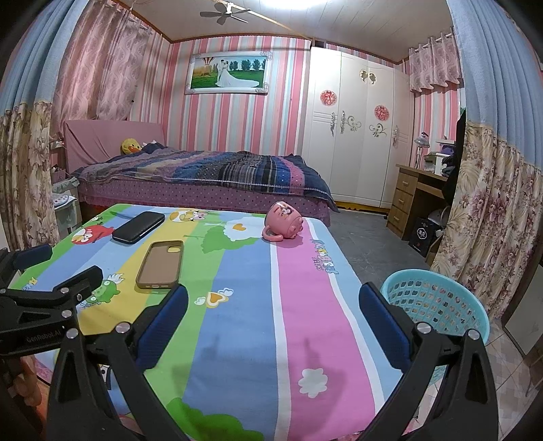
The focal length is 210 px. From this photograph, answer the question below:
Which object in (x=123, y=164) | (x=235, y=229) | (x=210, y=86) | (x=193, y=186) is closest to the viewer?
(x=235, y=229)

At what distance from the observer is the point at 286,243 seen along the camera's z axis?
0.48m

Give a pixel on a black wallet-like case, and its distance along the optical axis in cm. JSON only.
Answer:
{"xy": [138, 226], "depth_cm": 44.1}

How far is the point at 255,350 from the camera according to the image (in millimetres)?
214

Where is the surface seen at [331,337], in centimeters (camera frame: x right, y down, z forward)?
(7.8, 15.0, 23.7)

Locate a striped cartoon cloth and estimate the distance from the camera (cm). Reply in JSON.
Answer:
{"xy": [244, 305], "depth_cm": 28.5}

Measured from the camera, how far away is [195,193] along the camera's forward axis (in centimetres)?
124.1

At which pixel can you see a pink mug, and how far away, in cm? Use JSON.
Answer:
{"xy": [284, 225], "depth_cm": 48.0}

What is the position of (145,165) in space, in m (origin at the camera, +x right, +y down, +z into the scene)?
(-0.961, -0.436, 1.340)

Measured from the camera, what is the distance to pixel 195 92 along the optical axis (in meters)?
2.69

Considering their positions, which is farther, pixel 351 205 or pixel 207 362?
pixel 351 205

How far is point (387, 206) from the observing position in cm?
265.3

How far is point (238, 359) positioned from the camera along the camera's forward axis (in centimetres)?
20.0

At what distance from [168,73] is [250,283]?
3.82 meters

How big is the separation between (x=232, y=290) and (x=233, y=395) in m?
0.17

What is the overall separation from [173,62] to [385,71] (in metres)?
3.33

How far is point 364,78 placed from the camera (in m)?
2.08

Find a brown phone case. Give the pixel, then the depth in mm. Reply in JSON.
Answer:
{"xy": [161, 263], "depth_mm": 347}

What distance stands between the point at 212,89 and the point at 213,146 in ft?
3.09

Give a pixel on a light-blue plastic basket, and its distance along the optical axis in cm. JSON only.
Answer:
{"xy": [438, 305], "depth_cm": 34.0}

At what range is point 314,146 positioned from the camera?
2.43m

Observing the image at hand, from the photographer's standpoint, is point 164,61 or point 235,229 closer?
point 235,229
